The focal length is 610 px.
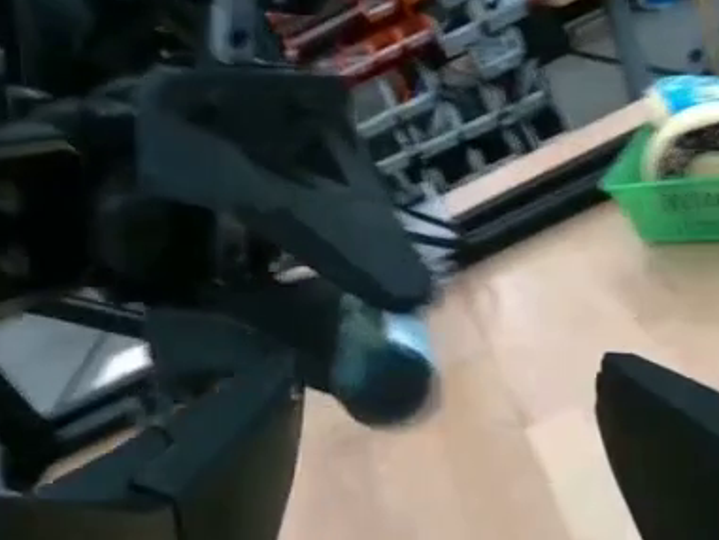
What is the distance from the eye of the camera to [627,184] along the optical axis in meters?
0.419

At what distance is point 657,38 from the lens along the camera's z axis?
3232 mm

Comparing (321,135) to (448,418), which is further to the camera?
(448,418)

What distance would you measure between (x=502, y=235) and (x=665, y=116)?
6.45 inches

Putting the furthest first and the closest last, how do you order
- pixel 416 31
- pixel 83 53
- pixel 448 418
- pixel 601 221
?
pixel 416 31
pixel 601 221
pixel 448 418
pixel 83 53

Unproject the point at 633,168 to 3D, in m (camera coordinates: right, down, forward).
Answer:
(0.197, -0.073, 0.428)

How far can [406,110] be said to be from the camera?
6.752 feet

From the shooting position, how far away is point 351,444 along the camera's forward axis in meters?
0.405

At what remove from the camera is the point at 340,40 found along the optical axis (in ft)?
6.653

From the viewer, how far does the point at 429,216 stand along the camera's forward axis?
554 mm

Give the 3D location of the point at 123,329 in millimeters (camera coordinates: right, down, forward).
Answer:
(-204, 51, 538)

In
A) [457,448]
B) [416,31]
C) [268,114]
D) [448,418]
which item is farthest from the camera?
[416,31]

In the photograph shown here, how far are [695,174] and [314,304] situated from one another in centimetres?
32.0

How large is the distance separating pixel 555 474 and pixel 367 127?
6.153 ft

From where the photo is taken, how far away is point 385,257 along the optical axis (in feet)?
0.407

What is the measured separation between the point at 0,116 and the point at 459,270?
41.0 centimetres

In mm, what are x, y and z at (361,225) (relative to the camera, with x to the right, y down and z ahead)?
(1, -9, 130)

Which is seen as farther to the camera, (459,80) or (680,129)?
(459,80)

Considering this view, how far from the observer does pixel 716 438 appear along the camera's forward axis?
0.070 meters

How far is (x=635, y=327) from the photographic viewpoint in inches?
14.49

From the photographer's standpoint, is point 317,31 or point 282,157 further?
point 317,31

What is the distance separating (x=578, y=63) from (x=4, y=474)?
145.44 inches

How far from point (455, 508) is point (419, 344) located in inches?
9.32
